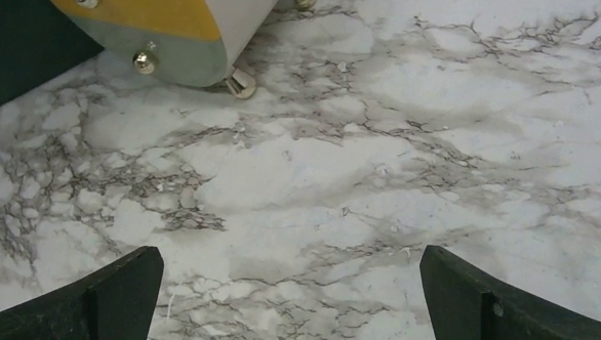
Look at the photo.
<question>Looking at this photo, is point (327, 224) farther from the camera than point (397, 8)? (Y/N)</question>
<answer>N</answer>
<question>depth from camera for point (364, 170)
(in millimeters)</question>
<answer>Roughly 357 millimeters</answer>
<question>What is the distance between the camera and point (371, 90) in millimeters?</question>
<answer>Roughly 398 millimeters</answer>
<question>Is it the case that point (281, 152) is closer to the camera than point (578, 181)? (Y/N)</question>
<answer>N</answer>
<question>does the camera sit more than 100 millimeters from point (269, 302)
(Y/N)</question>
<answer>Y</answer>
